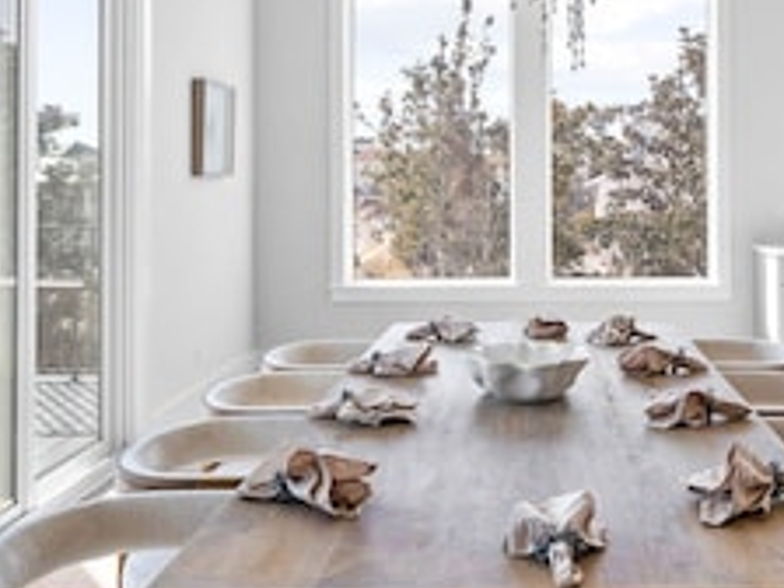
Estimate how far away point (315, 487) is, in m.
1.671
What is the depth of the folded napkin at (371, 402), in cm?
221.2
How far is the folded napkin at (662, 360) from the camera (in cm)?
268.9
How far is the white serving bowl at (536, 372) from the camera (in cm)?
236.3
